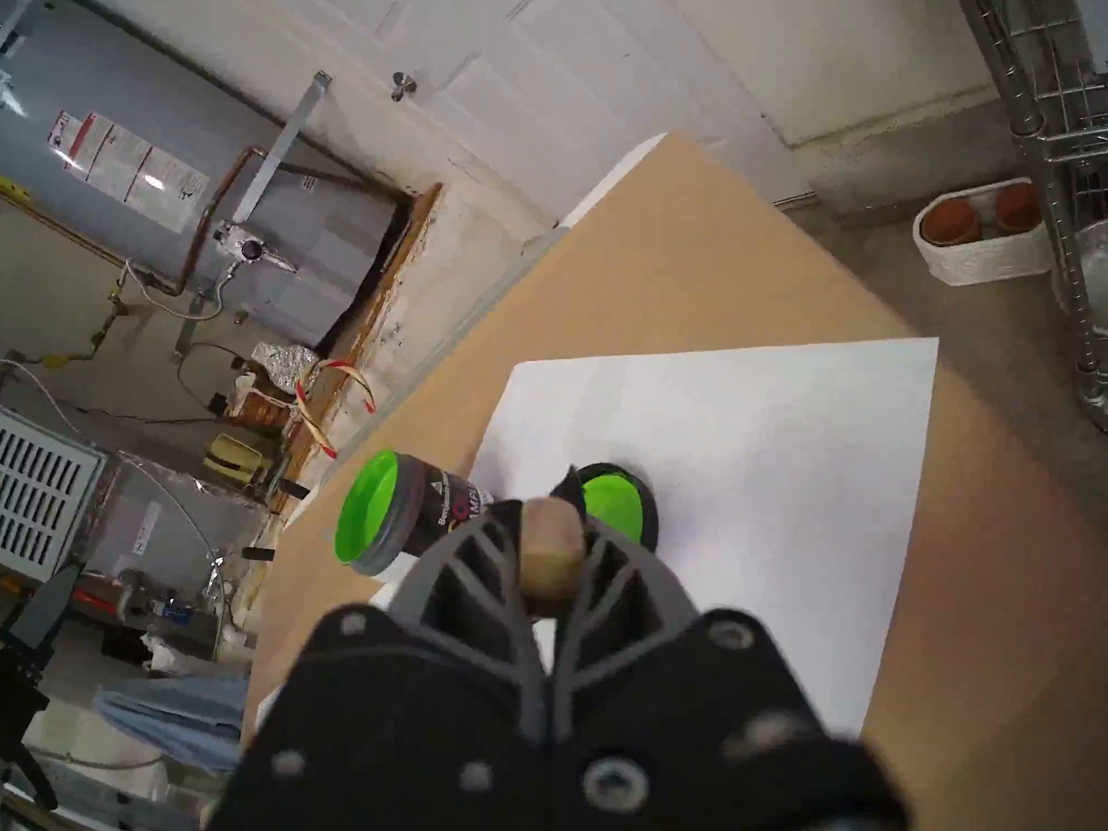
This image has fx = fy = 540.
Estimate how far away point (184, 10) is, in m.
1.331
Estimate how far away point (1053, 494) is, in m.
0.131
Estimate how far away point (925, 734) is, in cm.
12.6
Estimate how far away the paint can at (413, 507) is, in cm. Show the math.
Real span ≈ 6.4 cm
Edge pixels: (379, 573), (435, 466)
Span in pixels = √((435 - 379)² + (573 - 466)²) = 121 px
Depth = focal length · real span / span in pixels = 540 · 6.4 / 121 = 28.6 cm
